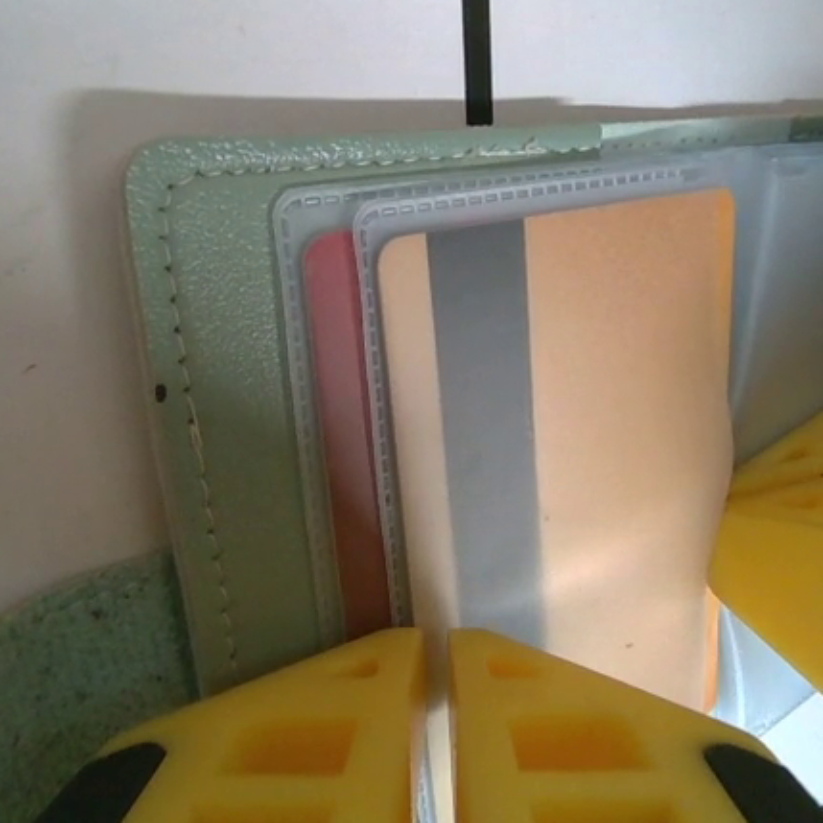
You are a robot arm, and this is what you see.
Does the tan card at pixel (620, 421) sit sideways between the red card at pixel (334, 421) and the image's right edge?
Yes

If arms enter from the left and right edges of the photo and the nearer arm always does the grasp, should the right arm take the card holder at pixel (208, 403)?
No

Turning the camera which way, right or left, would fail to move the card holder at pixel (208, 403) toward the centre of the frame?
Right

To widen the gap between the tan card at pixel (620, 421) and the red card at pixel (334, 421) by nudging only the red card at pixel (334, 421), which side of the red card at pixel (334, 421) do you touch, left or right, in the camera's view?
Right

